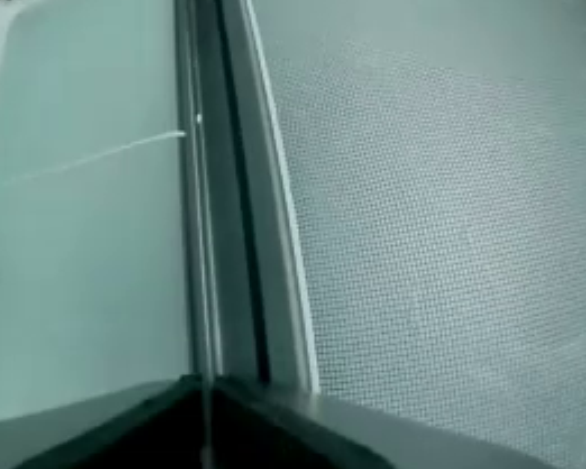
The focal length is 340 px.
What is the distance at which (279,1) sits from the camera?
0.239 m

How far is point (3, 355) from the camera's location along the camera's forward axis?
0.614 feet

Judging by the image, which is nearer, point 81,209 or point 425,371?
point 425,371

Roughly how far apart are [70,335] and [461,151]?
263 mm

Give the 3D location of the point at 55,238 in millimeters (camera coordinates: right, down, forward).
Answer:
(-171, 6, 207)

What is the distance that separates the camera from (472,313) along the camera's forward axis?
0.172 m

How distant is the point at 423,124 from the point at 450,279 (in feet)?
0.289

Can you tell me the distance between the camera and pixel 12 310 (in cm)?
19.6

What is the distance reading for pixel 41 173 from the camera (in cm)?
22.6

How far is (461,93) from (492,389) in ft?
0.544

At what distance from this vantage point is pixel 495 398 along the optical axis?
165mm

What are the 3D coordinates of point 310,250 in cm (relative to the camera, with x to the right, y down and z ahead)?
(1.0, 0.8, 18.4)

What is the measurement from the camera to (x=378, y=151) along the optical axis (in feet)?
0.637

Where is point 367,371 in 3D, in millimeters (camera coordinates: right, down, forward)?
(38, 67, 167)

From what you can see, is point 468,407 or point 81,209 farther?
point 81,209

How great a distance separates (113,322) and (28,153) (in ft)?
0.607

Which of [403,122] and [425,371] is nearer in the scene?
[425,371]

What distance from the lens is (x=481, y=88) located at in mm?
197

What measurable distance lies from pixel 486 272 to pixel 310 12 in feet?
0.693

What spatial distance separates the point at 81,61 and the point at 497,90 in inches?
13.47

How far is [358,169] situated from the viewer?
0.632ft
